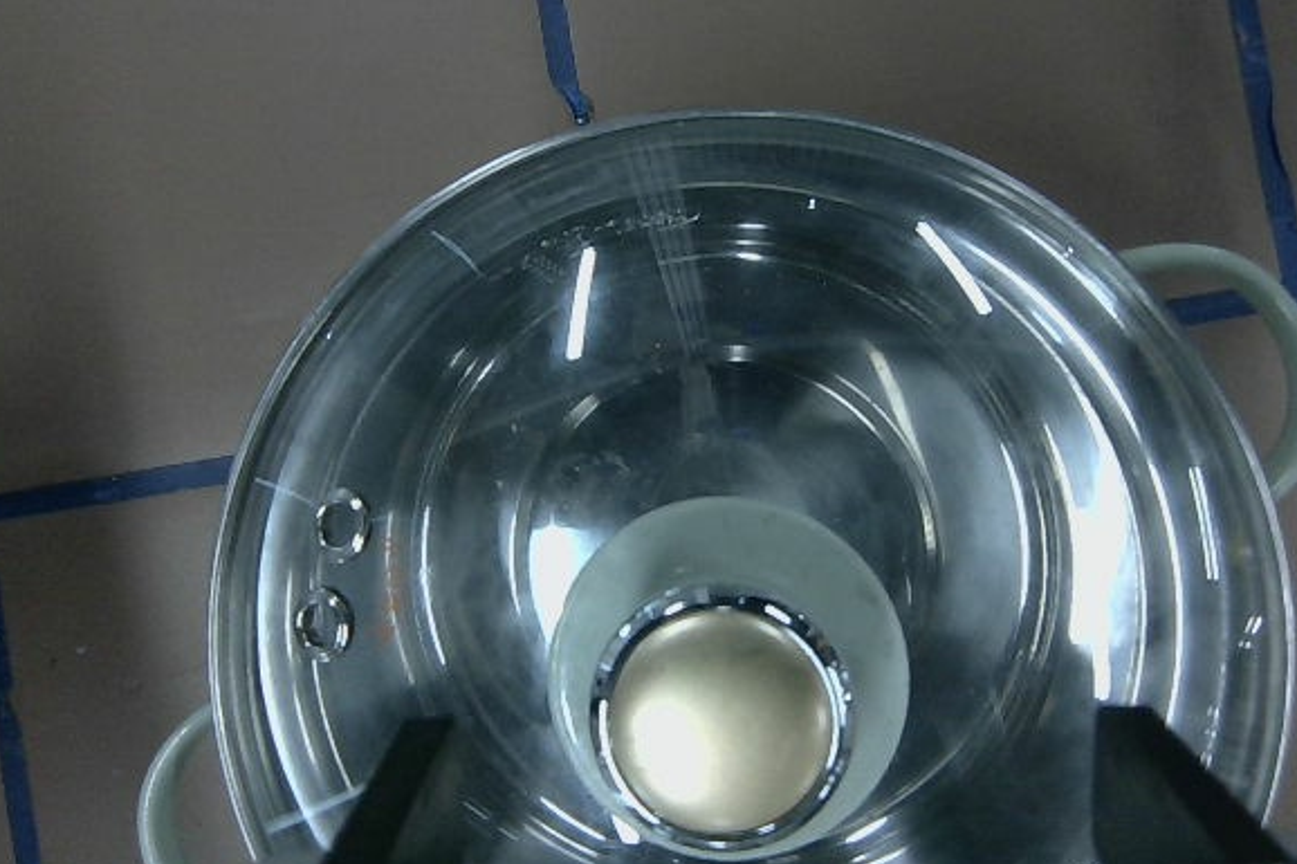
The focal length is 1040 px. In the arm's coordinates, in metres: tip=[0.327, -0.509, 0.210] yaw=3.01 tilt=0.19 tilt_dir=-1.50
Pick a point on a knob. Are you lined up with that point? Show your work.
Knob: at (719, 719)
Spot straight below the gripper: (766, 711)
Error right in the picture ~ -0.008 m
Error up in the picture ~ -0.001 m
Picture right, in the arm's axes = (cos(yaw), sin(yaw)) = (cos(3.01), sin(3.01)) = (-0.991, 0.131)
Picture up, in the arm's axes = (-sin(yaw), cos(yaw)) = (-0.131, -0.991)
Move = error right * picture right + error up * picture up = -0.008 * (-0.991, 0.131) + (-0.001) * (-0.131, -0.991) = (0.008, 0.000) m
Goal = tip + move = (0.327, -0.509) + (0.008, 0.000) = (0.335, -0.509) m
Distance to move = sqrt(0.008**2 + 0.000**2) = 0.008 m
Lined up (within 0.02 m)? 0.008 < 0.02, so yes
